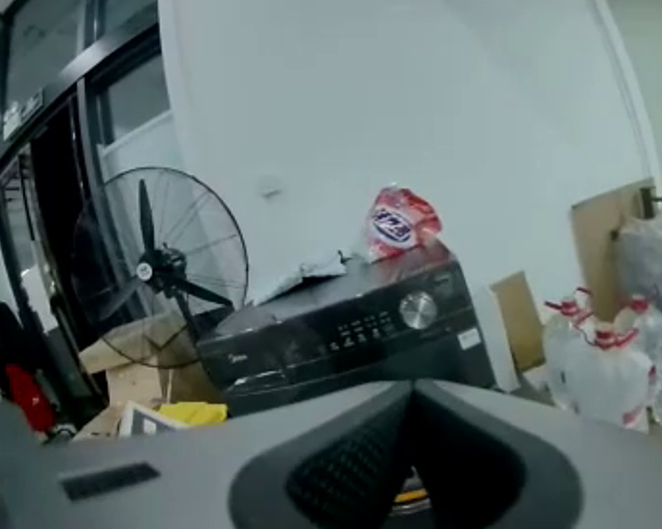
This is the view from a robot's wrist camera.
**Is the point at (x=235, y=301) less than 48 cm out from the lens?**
Nope

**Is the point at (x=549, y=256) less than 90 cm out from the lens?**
Nope

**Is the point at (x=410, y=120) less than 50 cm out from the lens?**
Nope

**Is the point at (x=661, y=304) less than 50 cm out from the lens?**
Nope

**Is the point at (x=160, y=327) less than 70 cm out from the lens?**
Nope

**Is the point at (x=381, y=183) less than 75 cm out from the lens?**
Nope

